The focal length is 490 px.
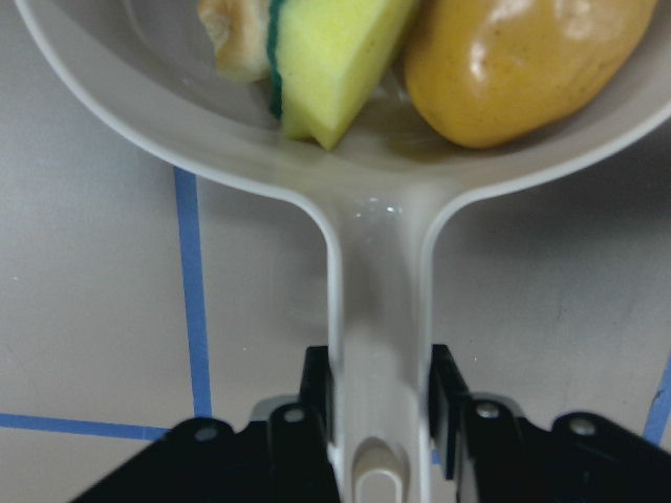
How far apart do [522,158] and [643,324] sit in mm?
133

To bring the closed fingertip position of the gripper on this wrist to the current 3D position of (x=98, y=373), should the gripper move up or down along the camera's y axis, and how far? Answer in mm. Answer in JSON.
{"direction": "down", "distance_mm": 27}

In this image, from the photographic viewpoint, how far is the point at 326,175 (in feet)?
0.53

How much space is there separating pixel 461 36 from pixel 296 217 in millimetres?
112

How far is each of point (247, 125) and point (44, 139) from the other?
0.337 feet

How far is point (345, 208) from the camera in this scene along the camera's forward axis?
153mm

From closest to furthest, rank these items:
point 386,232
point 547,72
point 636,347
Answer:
point 547,72, point 386,232, point 636,347

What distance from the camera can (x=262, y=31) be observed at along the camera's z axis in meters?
0.16

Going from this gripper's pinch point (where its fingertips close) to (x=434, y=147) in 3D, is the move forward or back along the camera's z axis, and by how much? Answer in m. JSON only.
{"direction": "forward", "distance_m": 0.021}

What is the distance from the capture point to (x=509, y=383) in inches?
9.69

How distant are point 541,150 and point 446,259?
0.274 ft

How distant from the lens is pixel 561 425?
10.5 centimetres

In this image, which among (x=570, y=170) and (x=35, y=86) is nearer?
(x=570, y=170)

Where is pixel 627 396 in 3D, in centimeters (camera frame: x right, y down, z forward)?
(14.2, 7.3, 24.5)

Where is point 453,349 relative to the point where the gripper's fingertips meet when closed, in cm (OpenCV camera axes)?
(4.2, 1.0, 8.2)

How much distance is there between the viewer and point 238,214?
8.77 inches

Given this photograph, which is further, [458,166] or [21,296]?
[21,296]

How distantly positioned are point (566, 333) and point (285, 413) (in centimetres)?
17.3

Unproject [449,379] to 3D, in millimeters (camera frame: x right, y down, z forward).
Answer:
(28, 34, 130)

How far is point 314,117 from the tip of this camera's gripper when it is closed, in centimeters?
8.7

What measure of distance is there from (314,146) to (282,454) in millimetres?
114

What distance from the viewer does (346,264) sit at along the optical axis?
5.97 inches

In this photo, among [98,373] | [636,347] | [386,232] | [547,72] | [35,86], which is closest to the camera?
[547,72]

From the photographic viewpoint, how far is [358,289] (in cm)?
15.3

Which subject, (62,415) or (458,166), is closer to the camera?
(458,166)

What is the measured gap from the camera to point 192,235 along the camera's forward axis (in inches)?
8.97

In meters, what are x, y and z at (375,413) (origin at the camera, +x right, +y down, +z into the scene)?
(0.010, 0.052, 0.155)
